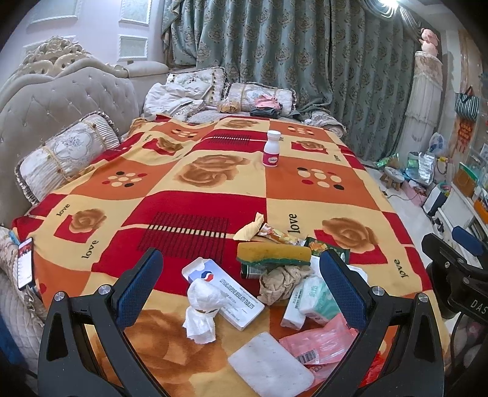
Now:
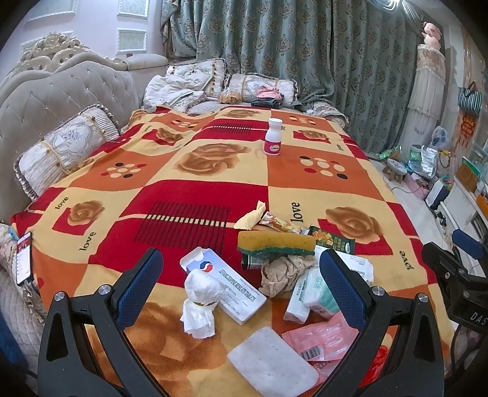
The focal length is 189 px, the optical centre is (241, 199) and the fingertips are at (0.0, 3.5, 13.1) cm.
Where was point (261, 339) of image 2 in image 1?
[260, 343]
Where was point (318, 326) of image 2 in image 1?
[314, 332]
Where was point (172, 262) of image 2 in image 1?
[174, 271]
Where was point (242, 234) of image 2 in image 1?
[241, 245]
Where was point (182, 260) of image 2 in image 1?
[184, 269]
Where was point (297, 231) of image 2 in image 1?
[294, 242]
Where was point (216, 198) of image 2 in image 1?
[215, 210]
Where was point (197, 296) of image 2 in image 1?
[199, 304]
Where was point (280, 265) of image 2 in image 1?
[277, 275]
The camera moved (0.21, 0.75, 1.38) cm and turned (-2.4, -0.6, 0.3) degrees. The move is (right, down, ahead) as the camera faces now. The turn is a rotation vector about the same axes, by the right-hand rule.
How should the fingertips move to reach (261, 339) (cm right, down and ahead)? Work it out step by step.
Match in image 1: (260, 343)
Lens distortion: too large to triangulate
Estimated depth ~ 14.8 cm
Right of the camera ~ 1.9 cm
Down from the camera ~ 13.9 cm
Offset = (right, down, depth) - fingertips = (1.9, 13.9, 14.8) - (0.0, 3.5, 13.1) = (1.9, 10.4, 1.7) cm
If I closed now, would that point be between the fingertips? no
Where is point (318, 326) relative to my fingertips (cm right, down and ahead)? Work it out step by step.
Match in image 1: (314, 332)
Lens distortion: too large to triangulate
Estimated depth ~ 17.3 cm
Right of the camera ~ 9.1 cm
Down from the camera ~ 15.1 cm
Offset = (right, down, depth) - fingertips = (9.1, 15.1, 17.3) - (0.0, 3.5, 13.1) = (9.1, 11.6, 4.2) cm
If I closed now, would that point be between the fingertips? no
